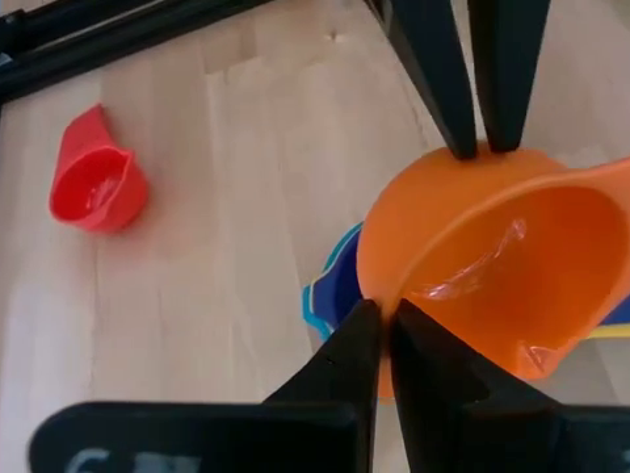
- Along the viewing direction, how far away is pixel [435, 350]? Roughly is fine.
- Around 7 centimeters.
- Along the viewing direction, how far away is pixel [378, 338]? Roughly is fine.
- Around 8 centimeters.
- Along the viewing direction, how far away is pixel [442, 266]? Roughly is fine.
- Around 14 centimeters.
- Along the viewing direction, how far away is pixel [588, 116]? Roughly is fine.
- Around 24 centimeters.
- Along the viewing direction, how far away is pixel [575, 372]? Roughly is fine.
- Around 20 centimeters.
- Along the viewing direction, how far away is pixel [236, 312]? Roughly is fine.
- Around 26 centimeters.
